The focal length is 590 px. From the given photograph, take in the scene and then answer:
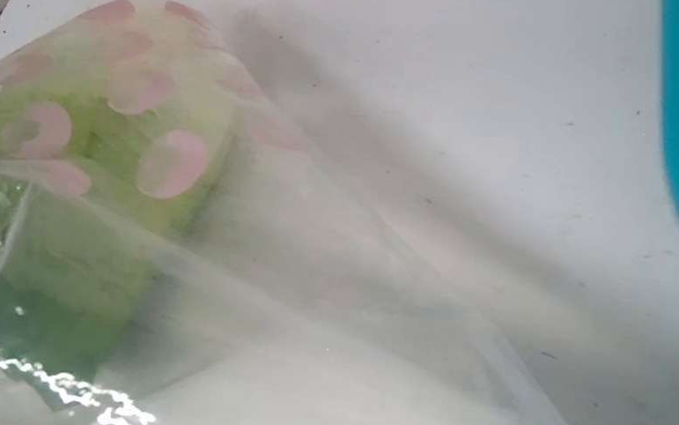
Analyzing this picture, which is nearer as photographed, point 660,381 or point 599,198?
point 660,381

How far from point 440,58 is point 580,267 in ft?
0.356

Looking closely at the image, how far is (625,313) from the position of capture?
178mm

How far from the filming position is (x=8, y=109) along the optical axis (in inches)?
9.62

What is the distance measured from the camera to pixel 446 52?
261 mm

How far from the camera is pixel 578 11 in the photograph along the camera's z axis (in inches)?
9.36

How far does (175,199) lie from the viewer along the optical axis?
0.773 feet

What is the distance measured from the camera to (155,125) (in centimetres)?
24.8

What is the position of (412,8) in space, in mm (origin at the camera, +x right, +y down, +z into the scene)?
(32, -83, 284)

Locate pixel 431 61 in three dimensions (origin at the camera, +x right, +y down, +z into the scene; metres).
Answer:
(0.038, -0.057, 0.263)

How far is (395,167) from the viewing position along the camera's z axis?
24.5 cm

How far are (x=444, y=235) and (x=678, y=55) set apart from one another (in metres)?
0.127

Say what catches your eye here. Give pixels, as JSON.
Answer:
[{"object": "clear zip-top bag", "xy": [89, 412]}]

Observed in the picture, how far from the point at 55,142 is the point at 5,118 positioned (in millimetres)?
26

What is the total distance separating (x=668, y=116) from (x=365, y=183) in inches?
6.24

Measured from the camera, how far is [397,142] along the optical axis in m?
0.251
